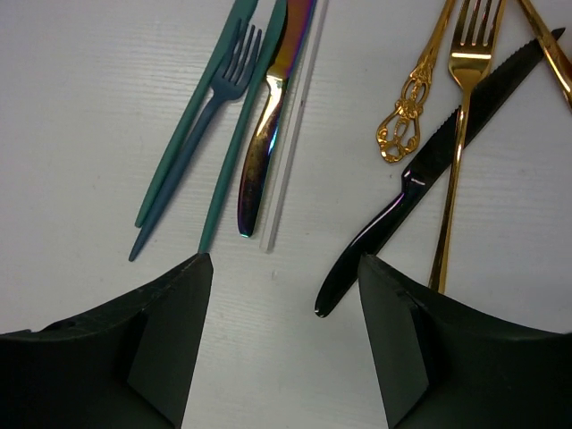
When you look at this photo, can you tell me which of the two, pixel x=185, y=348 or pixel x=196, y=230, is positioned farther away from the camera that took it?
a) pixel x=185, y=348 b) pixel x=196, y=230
b
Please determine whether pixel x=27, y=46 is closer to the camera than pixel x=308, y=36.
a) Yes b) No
b
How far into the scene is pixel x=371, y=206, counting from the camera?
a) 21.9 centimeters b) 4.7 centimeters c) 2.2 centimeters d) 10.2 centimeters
a
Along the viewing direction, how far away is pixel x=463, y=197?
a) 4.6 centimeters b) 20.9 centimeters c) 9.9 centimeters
b
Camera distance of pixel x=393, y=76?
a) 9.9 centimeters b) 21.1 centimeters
b
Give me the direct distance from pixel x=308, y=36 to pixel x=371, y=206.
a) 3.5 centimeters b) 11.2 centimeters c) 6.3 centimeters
b
